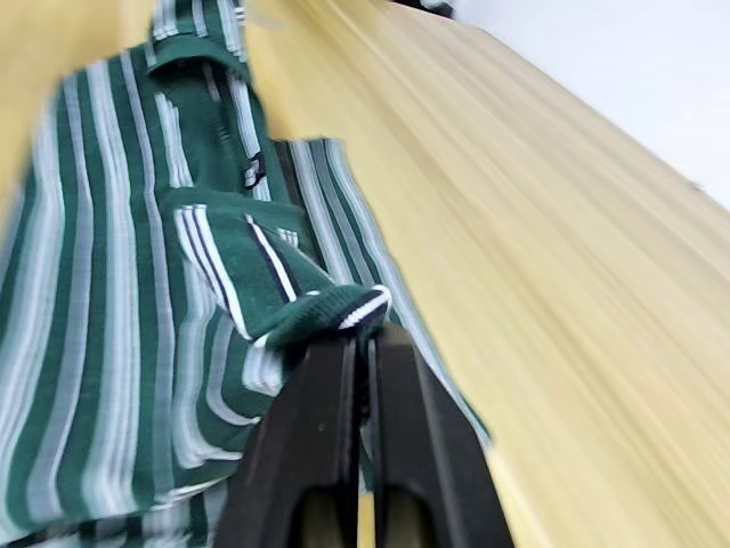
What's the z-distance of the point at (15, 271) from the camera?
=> Around 17.1 centimeters
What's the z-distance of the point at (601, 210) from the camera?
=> Around 42.2 centimeters
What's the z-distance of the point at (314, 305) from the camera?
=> Around 8.4 centimeters
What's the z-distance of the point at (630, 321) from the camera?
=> Around 30.0 centimeters
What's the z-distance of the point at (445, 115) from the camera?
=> Around 46.3 centimeters
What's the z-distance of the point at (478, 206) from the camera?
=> Around 34.9 centimeters
